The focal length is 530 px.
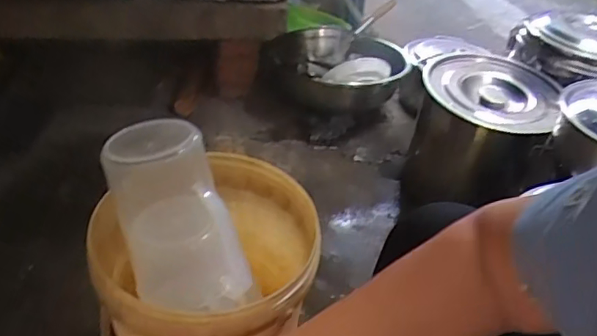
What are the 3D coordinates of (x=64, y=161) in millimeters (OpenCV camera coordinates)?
(-575, -15, 1316)

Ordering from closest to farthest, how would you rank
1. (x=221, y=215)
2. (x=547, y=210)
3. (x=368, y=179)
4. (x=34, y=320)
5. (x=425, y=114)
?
(x=547, y=210), (x=221, y=215), (x=34, y=320), (x=425, y=114), (x=368, y=179)

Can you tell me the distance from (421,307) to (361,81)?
95.1 cm

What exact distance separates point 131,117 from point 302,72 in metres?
0.465

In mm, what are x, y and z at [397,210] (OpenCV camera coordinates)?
(227, 97, 1230)

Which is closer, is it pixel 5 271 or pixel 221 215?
pixel 221 215

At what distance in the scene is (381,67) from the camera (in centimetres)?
128.9

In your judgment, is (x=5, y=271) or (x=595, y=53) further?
(x=595, y=53)

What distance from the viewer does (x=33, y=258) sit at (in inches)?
40.11

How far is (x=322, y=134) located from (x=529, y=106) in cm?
49.8

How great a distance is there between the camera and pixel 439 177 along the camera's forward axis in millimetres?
1146

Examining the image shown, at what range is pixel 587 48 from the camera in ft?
3.830

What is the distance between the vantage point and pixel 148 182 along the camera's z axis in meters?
0.602

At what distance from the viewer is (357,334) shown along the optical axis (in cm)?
40.1

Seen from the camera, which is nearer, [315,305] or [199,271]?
[199,271]

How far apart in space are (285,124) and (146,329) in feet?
2.836

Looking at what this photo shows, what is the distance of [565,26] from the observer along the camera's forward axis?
1232 mm

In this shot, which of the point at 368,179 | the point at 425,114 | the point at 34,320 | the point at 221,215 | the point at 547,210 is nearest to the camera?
the point at 547,210

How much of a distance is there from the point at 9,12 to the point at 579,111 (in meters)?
1.399

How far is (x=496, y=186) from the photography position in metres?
1.100

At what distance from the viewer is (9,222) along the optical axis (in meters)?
1.062

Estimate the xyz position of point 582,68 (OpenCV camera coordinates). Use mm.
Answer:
(616, -215, 1158)

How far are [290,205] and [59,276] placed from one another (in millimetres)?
519
